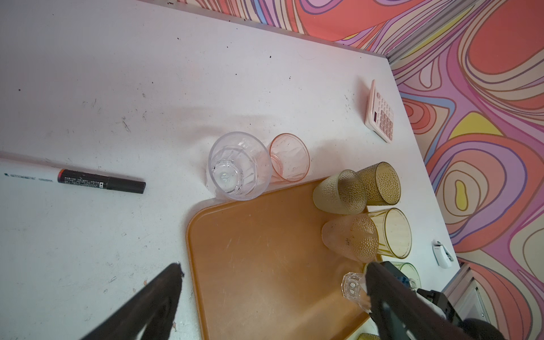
Not the pixel distance, the real one: how far is the surface at x=208, y=248 from the surface at x=364, y=290 in cm?
Answer:
about 27.3 centimeters
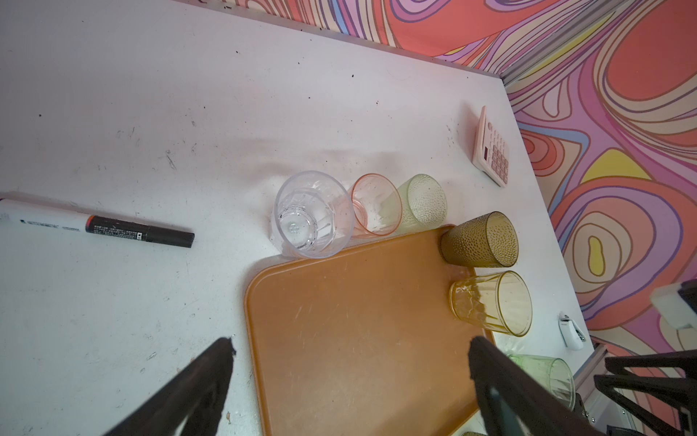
Not the pixel distance, the real one: how far is the surface at x=465, y=189 from the surface at x=193, y=412 in cm?
Answer:
about 52.3 centimeters
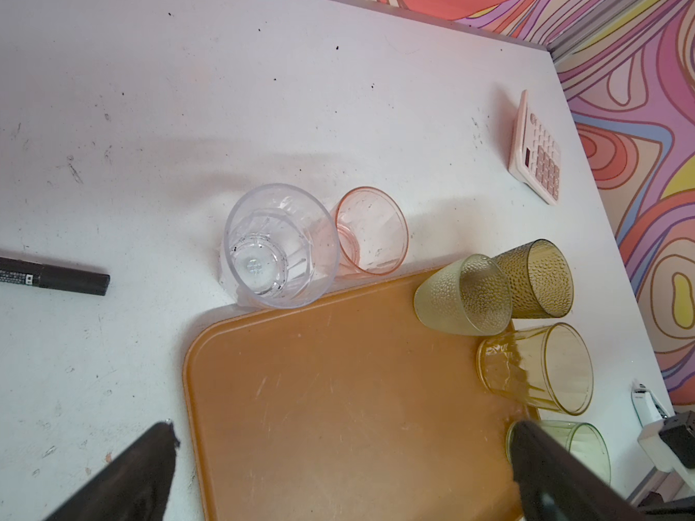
Not the pixel distance, the real one: how far is the surface at x=594, y=422 from the surface at x=28, y=4 in cm?
Answer:
about 77.1 centimeters
